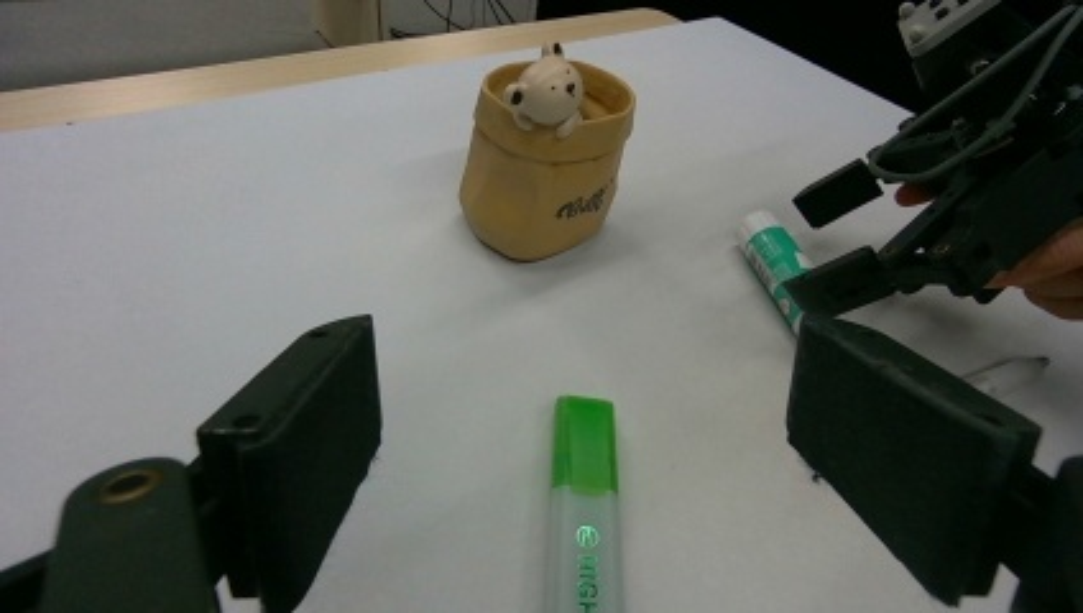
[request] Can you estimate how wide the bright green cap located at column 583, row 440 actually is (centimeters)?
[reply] 2.2 centimeters
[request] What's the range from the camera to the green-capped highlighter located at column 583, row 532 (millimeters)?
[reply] 183 millimeters
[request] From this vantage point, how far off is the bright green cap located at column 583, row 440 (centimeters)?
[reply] 20.7 centimeters
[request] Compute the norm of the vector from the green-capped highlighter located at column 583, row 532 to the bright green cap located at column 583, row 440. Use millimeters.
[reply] 35 millimeters
